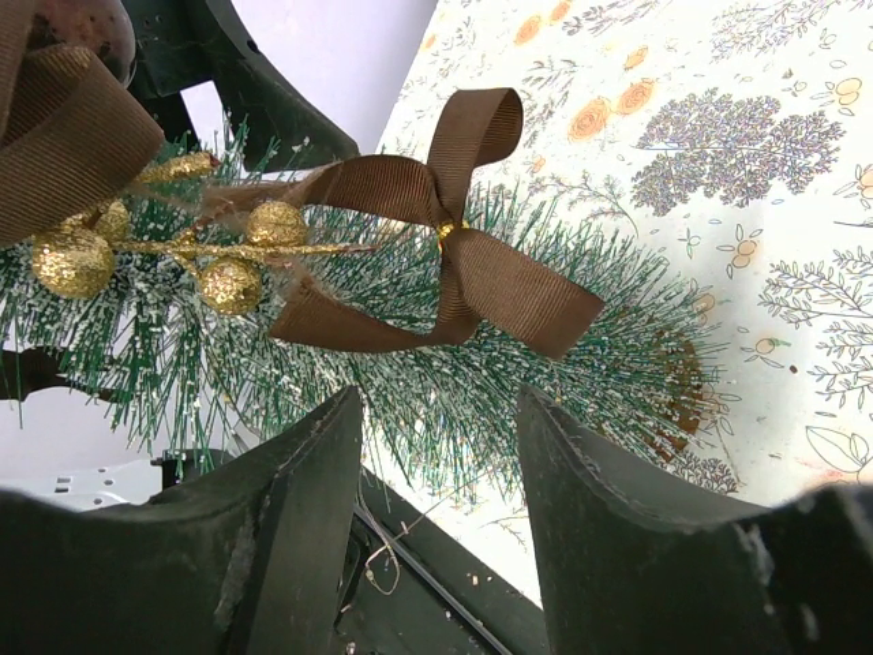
<question>With respect to the gold berry sprig seen at (225, 261), is the bow seen at (457, 261) on the right or the left as seen in the photo?</question>
<answer>right</answer>
<question>When the gold berry sprig seen at (225, 261) is moved to the tree seen at (546, 375), is the motion up or down in the image?</question>
<answer>down</answer>
<question>To widen the gripper's gap from the tree seen at (546, 375), is a move to the left or to the right needed?</question>
<answer>left</answer>
<question>compared to the bow seen at (457, 261), is the tree seen at (546, 375) farther from or closer to the camera?</question>
<answer>farther</answer>
<question>To be placed on the bow seen at (457, 261), does the tree seen at (546, 375) have to go down or up in the frame?</question>
<answer>up</answer>
<question>Would getting the tree seen at (546, 375) to the gold berry sprig seen at (225, 261) involve moving it closer to the camera or farther from the camera?</question>
<answer>closer</answer>
